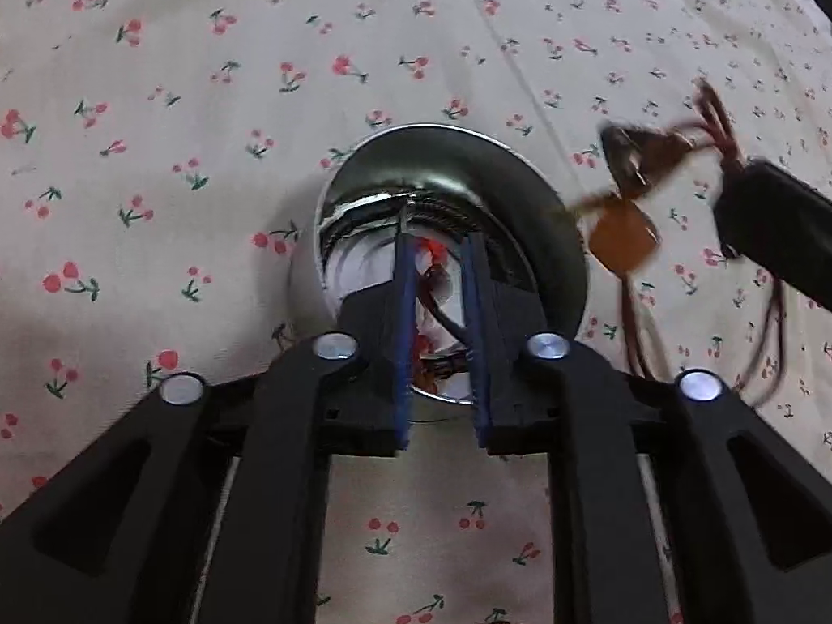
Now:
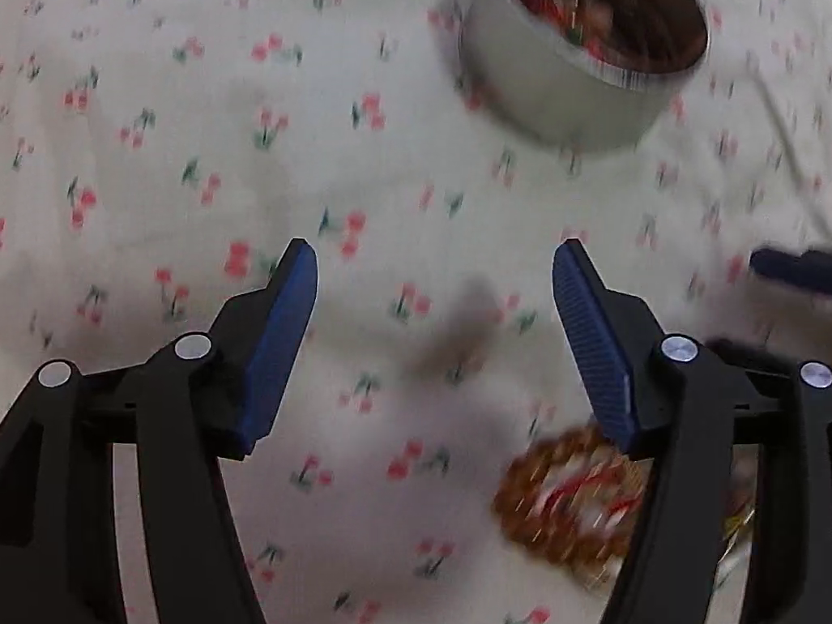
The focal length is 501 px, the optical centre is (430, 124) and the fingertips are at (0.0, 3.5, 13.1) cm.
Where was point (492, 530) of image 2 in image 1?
out of view
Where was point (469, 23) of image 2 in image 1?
[299, 253]
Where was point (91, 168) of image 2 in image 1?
out of view
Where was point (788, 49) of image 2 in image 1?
[695, 269]
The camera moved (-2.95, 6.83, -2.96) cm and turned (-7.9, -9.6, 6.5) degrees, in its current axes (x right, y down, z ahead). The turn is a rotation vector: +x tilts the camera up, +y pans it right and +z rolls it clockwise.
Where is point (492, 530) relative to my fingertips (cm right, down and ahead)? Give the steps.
In image 1: out of view, so can't triangulate
Depth by eye: about 11.2 cm
Right of the camera: about 1.8 cm
Down from the camera: about 12.1 cm
From the fingertips = (right, down, depth) - fingertips = (1.8, 12.1, 11.2) - (0.0, 3.5, 13.1) = (1.8, 8.6, -1.9) cm
Between the fingers? no
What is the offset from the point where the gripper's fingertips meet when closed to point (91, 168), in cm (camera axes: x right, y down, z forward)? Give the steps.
In image 1: out of view, so can't triangulate
Depth by eye: about 14.5 cm
Right of the camera: about -11.8 cm
Down from the camera: about 1.6 cm
From the fingertips = (right, down, depth) - fingertips = (-11.8, 1.6, 14.5) - (0.0, 3.5, 13.1) = (-11.8, -1.9, 1.4) cm
Between the fingers? no
